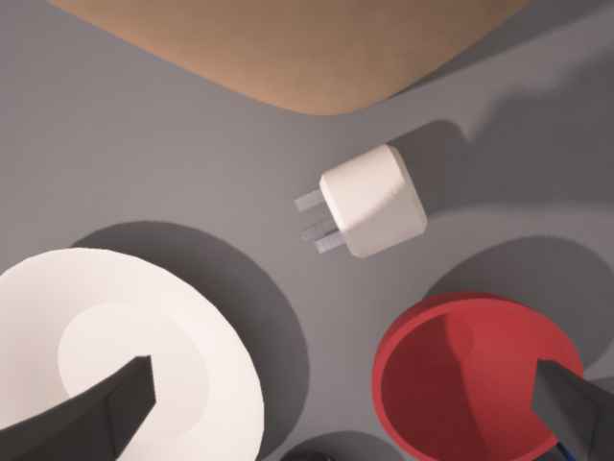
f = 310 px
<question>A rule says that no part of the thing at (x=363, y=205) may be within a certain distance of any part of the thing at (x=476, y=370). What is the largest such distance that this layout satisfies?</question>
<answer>2.6 centimetres</answer>
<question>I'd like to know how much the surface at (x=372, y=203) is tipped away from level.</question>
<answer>0 degrees</answer>
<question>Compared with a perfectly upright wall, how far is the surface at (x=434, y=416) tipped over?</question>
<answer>32 degrees</answer>
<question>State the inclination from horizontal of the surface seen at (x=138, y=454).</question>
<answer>26 degrees</answer>
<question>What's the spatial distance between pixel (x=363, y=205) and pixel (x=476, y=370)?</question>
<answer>10.9 centimetres</answer>
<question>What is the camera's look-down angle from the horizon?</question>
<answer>76 degrees</answer>
